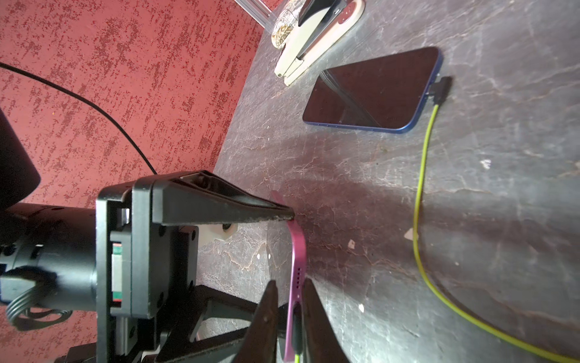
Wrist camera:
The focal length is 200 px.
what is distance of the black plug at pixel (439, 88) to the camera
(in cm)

15.4 centimetres.

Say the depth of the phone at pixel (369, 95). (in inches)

That's 8.0 inches.

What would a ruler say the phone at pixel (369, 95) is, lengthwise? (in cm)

Probably 14.6 centimetres.

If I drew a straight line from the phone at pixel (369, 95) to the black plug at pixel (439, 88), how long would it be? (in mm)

About 61 millimetres, straight-line.

